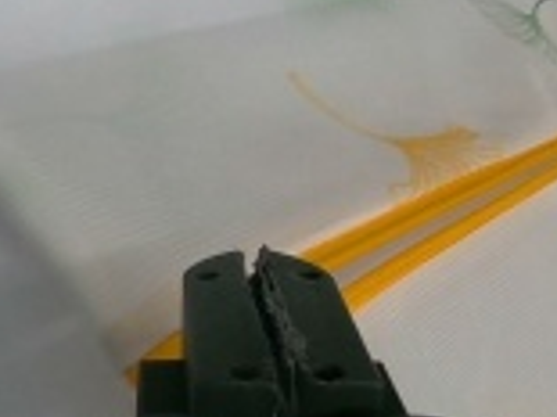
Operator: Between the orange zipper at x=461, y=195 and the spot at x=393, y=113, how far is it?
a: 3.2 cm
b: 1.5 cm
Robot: a: 3.2 cm
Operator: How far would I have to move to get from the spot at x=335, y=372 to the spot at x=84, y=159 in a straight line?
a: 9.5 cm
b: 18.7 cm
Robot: a: 9.5 cm
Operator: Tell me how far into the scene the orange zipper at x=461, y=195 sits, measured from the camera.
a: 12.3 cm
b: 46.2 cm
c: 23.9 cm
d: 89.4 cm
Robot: c: 23.9 cm
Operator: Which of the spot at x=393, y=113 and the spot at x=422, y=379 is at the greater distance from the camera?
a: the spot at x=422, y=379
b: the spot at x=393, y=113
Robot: b: the spot at x=393, y=113
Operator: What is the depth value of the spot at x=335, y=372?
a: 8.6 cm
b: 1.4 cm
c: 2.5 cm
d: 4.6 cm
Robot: a: 8.6 cm
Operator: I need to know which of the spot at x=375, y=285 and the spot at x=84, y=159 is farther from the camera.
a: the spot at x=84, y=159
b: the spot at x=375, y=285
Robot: b: the spot at x=375, y=285
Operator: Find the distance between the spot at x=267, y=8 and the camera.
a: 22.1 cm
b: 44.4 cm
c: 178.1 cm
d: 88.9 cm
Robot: a: 22.1 cm
